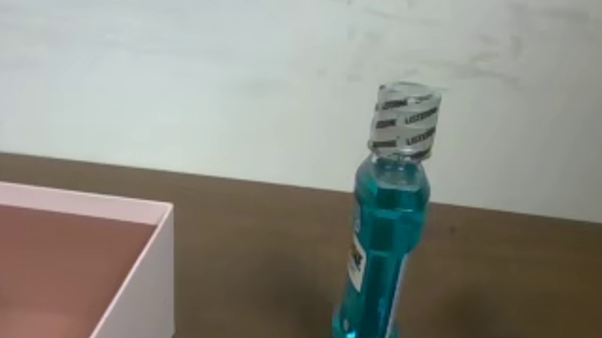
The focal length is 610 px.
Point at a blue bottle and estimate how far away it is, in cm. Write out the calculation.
Pixel: (389, 182)
Opposite edges: (354, 235), (415, 245)
Apparent span = √((415 − 354)² + (245 − 235)²) = 62 px
Actual span ≈ 3.2 cm
Distance = focal length × actual span ÷ apparent span = 610 × 3.2 ÷ 62 = 31.5 cm
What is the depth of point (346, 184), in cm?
62.6
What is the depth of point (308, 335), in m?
0.41
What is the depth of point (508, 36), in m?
0.54
